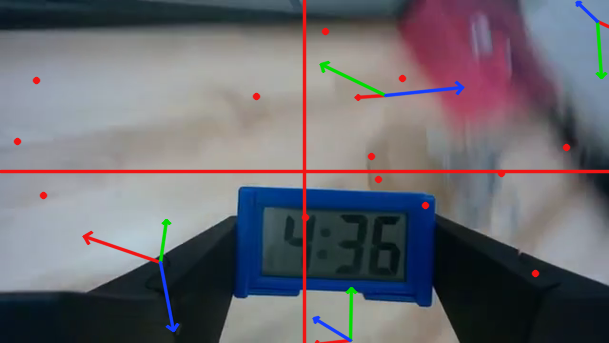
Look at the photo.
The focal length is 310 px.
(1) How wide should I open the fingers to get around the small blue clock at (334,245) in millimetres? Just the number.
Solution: 29
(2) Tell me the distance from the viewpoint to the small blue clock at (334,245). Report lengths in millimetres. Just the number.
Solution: 91
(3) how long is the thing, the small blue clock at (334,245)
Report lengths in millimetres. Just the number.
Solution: 58
